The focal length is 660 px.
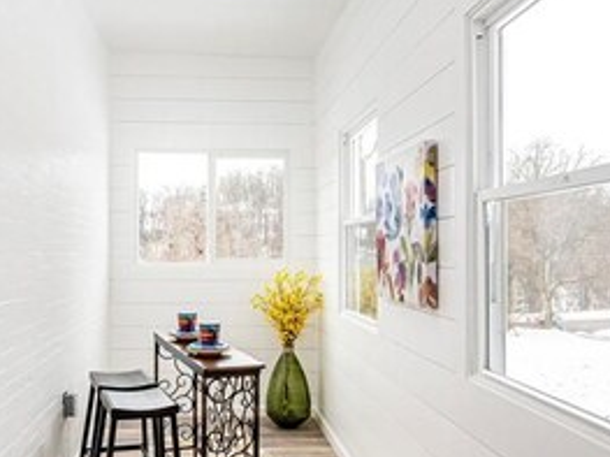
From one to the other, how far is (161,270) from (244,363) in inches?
79.6

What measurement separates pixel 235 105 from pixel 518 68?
124 inches

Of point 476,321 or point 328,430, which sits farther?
point 328,430

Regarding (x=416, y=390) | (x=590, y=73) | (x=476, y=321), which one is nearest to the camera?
(x=590, y=73)

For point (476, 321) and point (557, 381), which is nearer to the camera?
point (557, 381)

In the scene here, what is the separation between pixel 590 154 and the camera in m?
1.64

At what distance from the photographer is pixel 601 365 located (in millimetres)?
1555

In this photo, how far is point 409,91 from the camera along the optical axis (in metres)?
2.75

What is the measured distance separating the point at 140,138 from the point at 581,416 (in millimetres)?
3883

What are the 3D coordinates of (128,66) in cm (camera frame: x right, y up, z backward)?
(-131, 118, -480)

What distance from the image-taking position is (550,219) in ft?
5.87

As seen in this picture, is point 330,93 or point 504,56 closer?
point 504,56

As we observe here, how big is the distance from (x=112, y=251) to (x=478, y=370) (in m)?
3.26

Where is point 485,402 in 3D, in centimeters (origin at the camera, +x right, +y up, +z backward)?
(51, -51, -198)

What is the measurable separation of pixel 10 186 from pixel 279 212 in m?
2.82

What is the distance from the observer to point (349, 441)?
382 cm

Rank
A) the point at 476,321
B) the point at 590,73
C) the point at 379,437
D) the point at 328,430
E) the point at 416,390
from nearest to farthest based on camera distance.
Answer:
the point at 590,73 < the point at 476,321 < the point at 416,390 < the point at 379,437 < the point at 328,430

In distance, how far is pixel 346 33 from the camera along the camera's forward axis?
3997 mm

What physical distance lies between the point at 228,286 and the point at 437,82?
2784 mm

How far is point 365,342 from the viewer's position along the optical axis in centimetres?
353

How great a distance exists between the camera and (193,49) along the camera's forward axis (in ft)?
15.6

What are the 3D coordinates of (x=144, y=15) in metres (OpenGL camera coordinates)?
(-1.00, 1.30, -4.05)

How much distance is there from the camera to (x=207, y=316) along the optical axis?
481 cm
